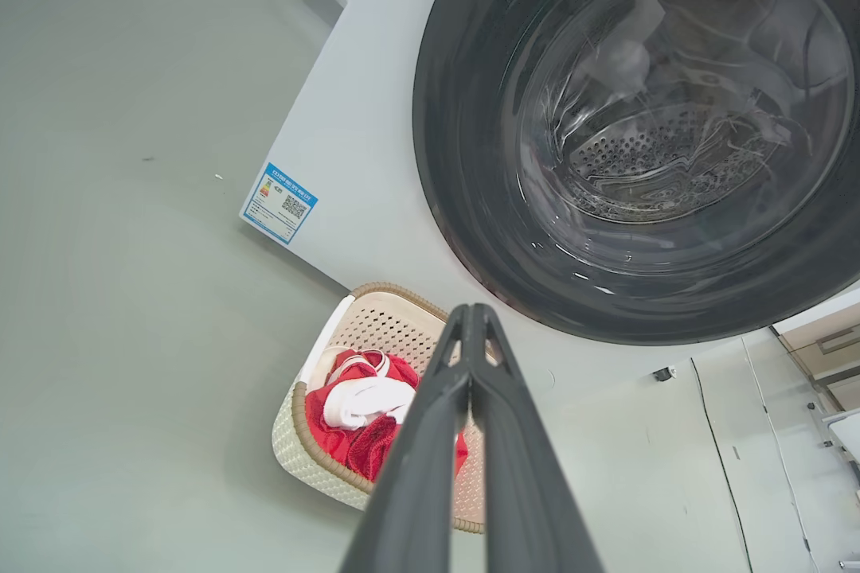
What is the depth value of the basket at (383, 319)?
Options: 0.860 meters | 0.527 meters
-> 0.527 meters
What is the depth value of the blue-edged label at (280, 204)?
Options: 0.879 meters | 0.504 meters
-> 0.504 meters
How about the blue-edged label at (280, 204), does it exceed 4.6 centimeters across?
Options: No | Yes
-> Yes
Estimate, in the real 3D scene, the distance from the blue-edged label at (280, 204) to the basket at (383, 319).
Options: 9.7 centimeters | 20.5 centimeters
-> 20.5 centimeters
